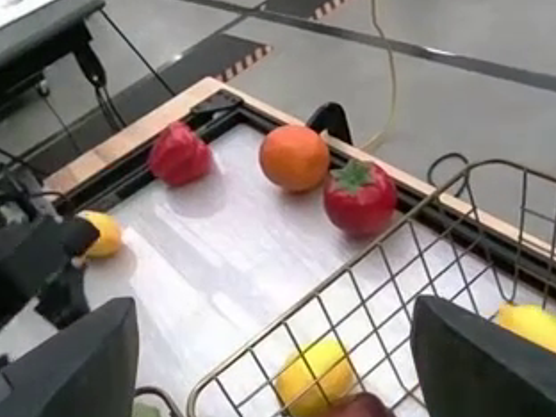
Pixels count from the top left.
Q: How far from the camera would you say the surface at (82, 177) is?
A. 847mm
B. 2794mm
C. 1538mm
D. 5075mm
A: A
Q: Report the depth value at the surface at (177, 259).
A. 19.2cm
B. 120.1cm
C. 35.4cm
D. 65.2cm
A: D
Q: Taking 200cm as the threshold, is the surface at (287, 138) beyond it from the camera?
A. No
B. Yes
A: A
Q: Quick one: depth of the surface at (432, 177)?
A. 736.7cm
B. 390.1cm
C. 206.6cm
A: C
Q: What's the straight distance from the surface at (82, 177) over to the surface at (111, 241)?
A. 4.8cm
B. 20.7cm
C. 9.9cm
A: B
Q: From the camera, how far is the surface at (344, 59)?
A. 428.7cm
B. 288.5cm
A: B
